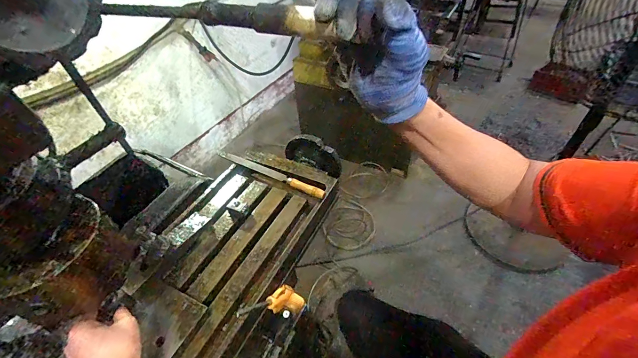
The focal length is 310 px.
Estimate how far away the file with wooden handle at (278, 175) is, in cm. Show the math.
Endpoints: (218, 153), (325, 196)
True size ≈ 24.6 cm
Size in pixels = √((325 - 218)² + (196 - 153)²) = 115 px
Distance = focal length · true size / size in pixels = 310 · 24.6 / 115 = 66.3 cm
